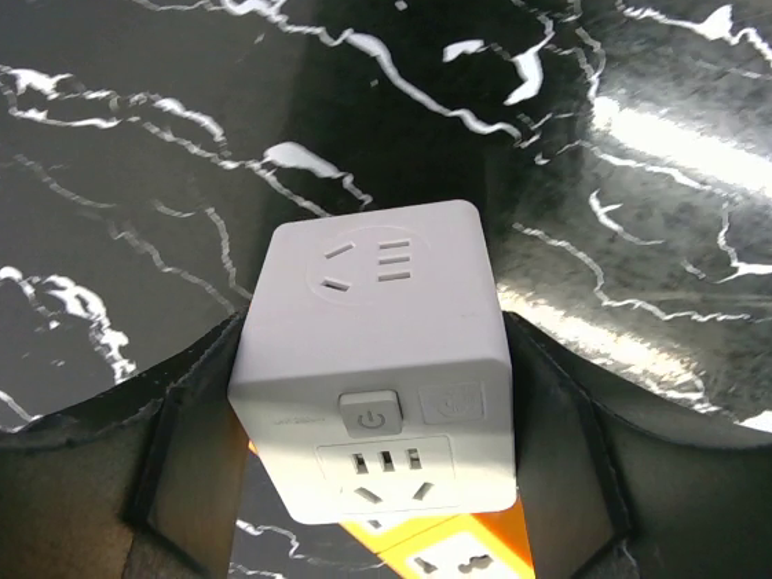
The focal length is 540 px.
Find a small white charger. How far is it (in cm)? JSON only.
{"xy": [370, 389], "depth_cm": 10.7}
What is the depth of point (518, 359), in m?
0.125
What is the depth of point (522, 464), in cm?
12.3
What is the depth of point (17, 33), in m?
0.184
